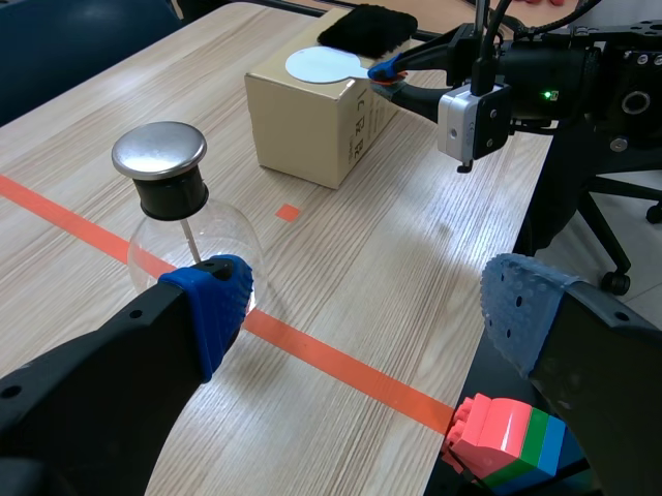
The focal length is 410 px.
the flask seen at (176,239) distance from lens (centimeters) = 25
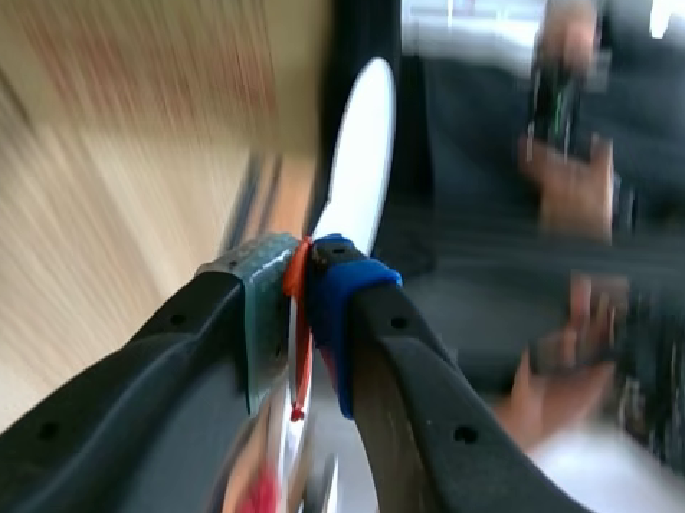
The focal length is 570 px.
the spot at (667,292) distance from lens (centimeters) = 80
